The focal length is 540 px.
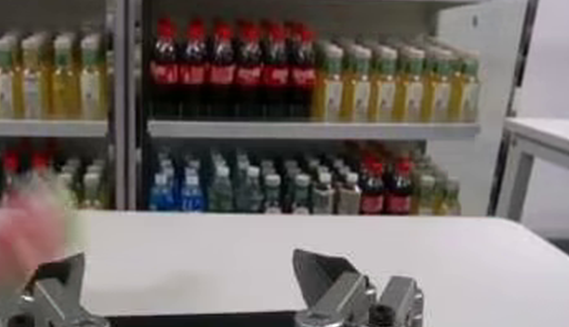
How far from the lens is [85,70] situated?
1.294m

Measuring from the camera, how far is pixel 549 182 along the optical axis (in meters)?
2.254

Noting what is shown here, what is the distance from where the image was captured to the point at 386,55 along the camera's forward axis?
1.414 m

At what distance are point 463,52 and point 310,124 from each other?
0.458m

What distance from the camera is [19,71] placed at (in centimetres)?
126.3

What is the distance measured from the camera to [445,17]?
5.668 ft

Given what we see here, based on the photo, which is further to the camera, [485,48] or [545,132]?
[485,48]

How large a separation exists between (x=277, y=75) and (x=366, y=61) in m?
0.225

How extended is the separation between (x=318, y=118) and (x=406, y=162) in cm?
28.7

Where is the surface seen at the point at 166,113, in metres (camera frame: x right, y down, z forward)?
(-0.303, -0.128, 1.356)

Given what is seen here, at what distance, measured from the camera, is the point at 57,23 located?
150.7 centimetres

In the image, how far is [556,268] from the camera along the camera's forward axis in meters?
0.576

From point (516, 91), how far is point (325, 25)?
1.885ft

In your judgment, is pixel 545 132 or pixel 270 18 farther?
pixel 270 18

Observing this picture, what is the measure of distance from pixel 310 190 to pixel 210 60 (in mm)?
427

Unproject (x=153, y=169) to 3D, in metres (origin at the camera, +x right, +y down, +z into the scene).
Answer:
(-0.362, 0.016, 1.451)

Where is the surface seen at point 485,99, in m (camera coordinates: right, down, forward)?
(0.514, -0.164, 1.507)

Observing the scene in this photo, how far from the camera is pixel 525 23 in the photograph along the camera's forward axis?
1.354 metres

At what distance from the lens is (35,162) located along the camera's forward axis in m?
1.338

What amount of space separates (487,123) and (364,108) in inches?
13.18
